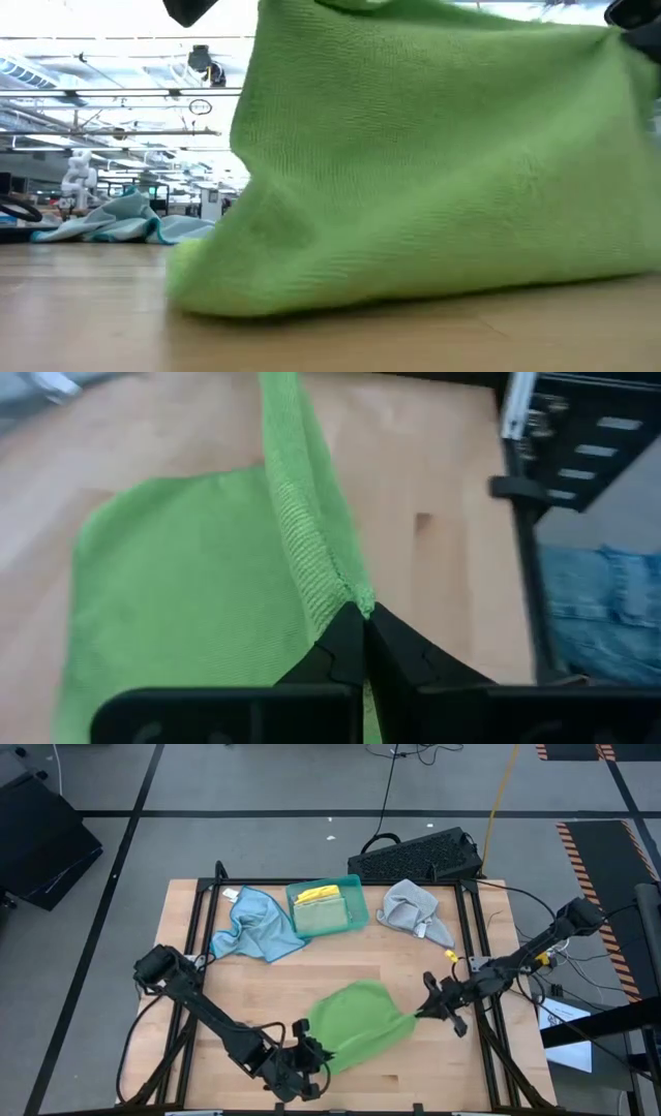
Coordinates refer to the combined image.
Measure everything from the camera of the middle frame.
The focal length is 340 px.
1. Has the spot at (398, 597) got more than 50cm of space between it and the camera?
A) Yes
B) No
B
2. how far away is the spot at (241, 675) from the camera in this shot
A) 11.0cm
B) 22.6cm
B
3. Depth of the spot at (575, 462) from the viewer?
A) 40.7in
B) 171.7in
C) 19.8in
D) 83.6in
C
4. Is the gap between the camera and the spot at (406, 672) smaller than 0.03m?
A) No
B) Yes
A
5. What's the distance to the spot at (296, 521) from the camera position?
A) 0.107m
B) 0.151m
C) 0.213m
B
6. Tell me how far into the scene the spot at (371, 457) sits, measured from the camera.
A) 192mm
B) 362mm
B
